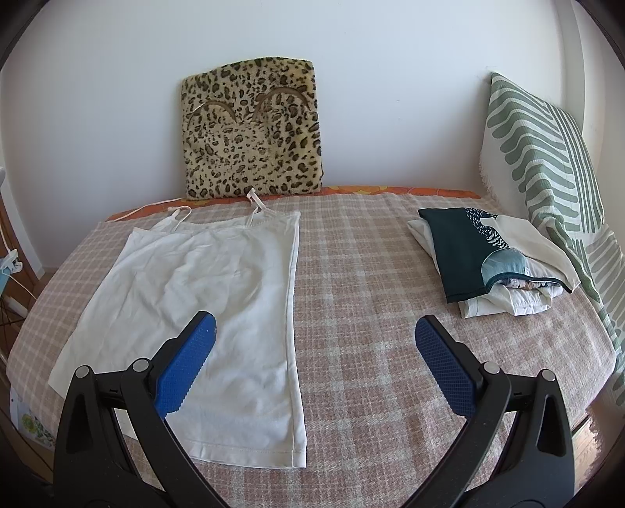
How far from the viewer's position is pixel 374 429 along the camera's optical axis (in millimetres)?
160

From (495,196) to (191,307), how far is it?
766 millimetres

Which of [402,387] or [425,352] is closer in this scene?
[425,352]

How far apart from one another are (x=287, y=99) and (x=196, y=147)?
0.26 metres

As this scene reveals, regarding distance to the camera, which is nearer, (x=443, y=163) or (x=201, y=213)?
(x=201, y=213)

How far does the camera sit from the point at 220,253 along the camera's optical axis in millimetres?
371

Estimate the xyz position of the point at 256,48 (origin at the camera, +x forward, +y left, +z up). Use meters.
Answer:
(0.457, 0.147, 0.515)

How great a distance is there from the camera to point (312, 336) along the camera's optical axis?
9.77 inches

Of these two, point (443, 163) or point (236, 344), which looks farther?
point (443, 163)

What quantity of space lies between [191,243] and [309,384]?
0.32 meters

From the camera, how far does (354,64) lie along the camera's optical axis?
0.49 metres

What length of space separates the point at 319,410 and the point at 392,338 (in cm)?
11.0

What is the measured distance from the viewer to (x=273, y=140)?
535mm

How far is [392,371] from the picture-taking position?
207 millimetres

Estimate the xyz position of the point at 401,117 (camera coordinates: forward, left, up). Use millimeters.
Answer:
(569, -245, 360)

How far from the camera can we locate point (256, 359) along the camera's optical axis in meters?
0.22

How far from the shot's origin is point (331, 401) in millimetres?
186

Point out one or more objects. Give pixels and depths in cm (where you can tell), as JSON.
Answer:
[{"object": "green striped pillow", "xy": [547, 156]}, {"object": "leopard-print cushion", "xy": [252, 129], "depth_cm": 52.8}]
